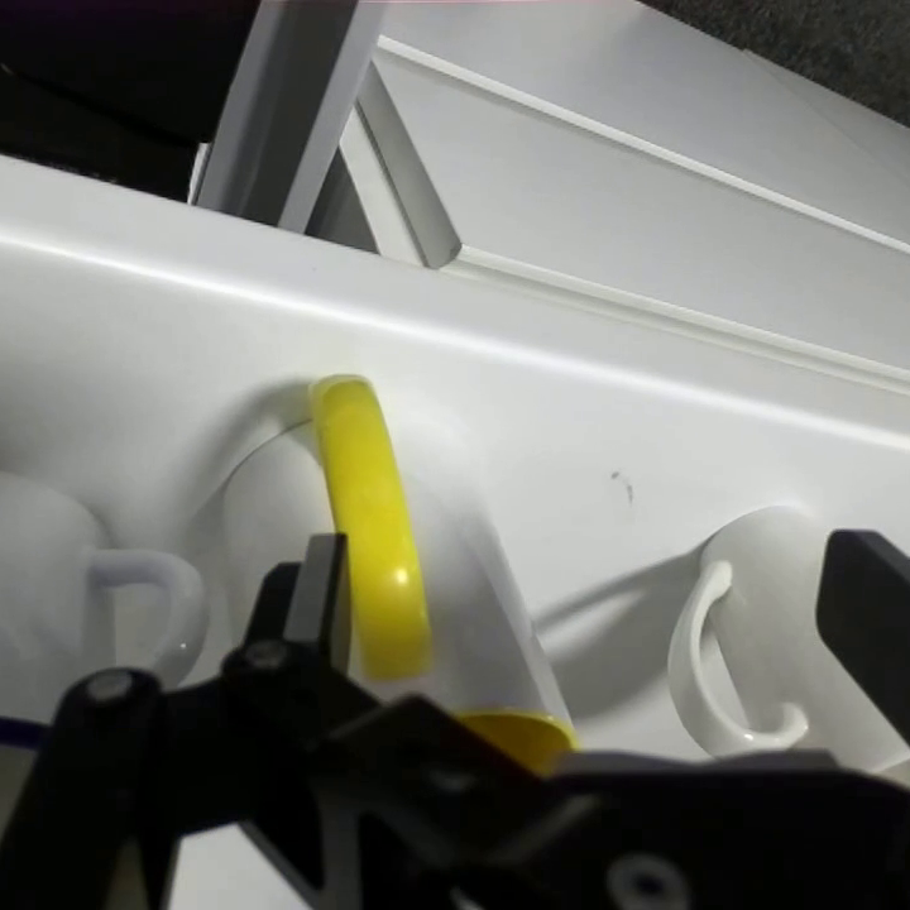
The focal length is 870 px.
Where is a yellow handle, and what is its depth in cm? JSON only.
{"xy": [349, 425], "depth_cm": 19.3}
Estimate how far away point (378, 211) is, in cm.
32.5
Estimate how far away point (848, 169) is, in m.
0.701
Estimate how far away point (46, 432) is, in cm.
22.4
